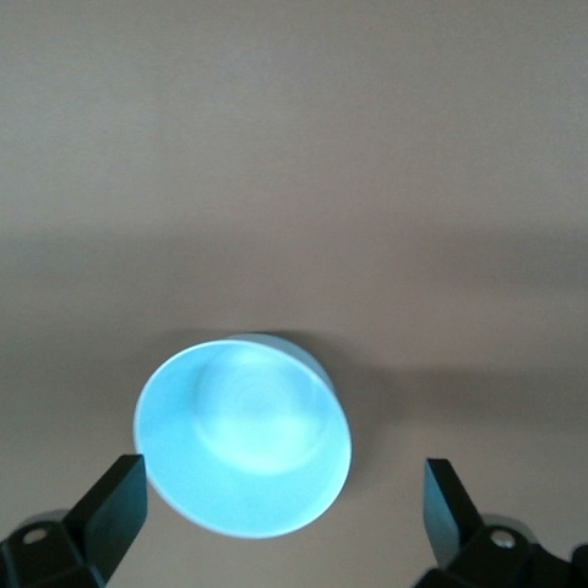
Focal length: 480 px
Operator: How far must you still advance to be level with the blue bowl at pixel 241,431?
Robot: approximately 13.4 cm
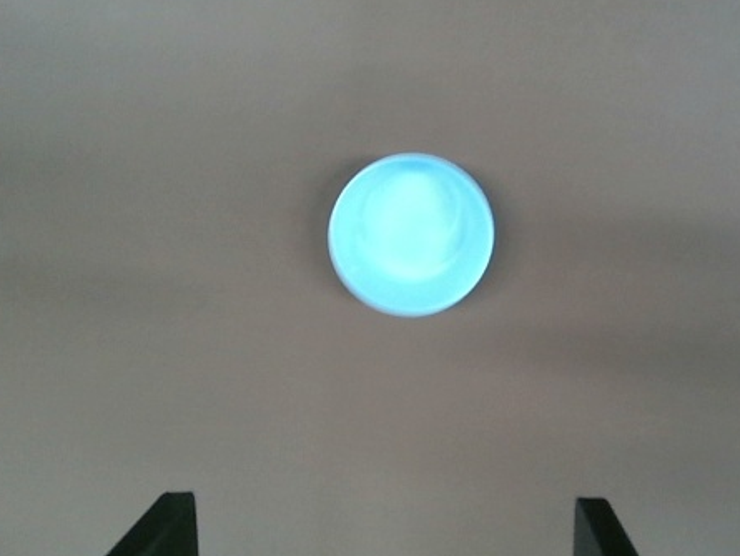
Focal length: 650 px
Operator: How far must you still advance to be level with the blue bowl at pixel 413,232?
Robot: approximately 35.8 cm
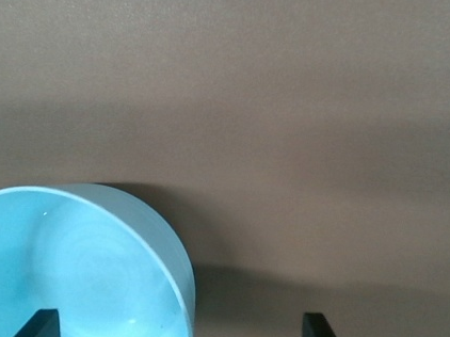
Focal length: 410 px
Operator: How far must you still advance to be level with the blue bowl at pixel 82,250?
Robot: approximately 4.6 cm
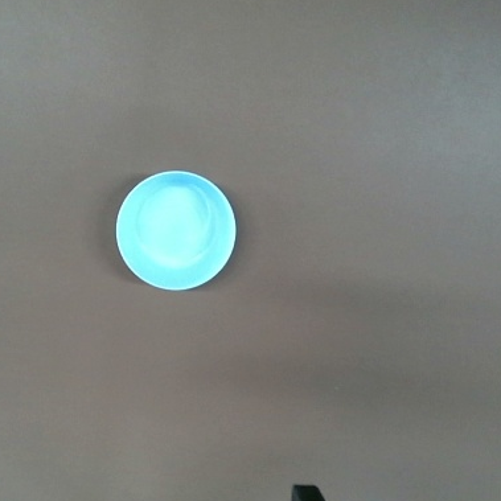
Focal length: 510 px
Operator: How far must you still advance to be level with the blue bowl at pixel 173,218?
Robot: approximately 40.2 cm
